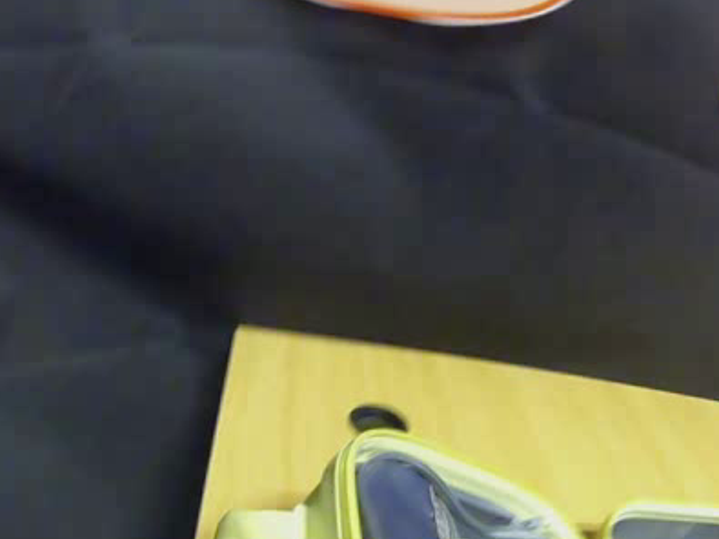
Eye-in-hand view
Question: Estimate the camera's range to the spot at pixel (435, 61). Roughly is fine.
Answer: Its depth is about 19 inches.

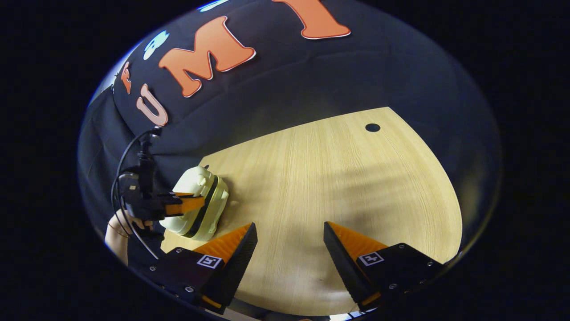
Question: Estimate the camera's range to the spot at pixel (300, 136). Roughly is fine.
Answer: Its depth is about 21 inches.

